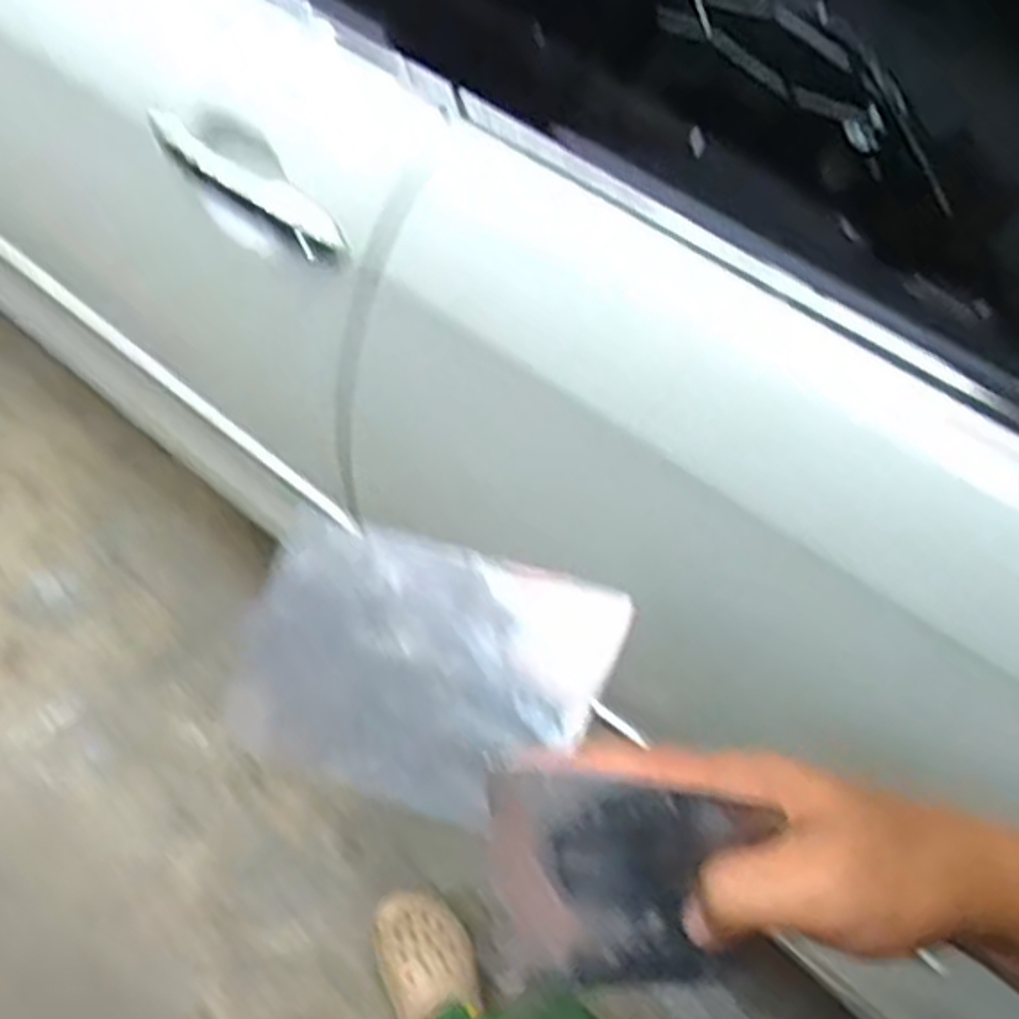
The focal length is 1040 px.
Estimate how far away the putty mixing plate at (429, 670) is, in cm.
39.7
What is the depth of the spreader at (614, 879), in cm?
37.3
